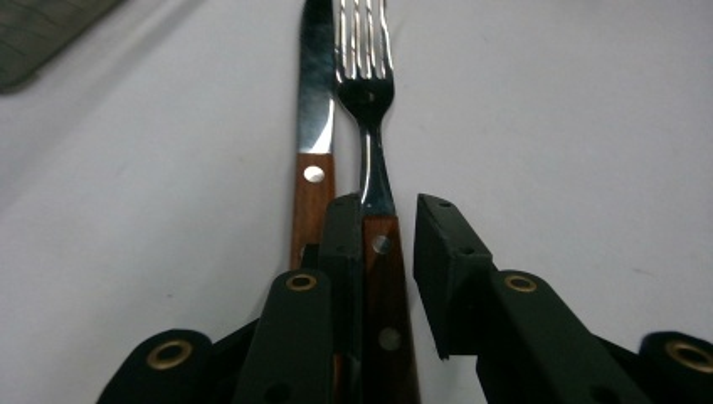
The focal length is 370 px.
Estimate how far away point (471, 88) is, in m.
0.152
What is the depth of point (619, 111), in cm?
15.0
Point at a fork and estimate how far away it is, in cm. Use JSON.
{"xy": [362, 49], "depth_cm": 15.7}
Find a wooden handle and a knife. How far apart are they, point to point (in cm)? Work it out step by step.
Wooden handle: pixel (389, 376), depth ≈ 7.8 cm
Knife: pixel (315, 100), depth ≈ 13.9 cm
Difference across the image ≈ 7.9 cm
Depth difference = 13.9 - 7.8 = 6.1 cm
Straight-line distance = √(difference across the image² + depth difference²) = √(7.9² + 6.1²) = 10.0 cm
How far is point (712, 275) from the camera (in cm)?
12.0
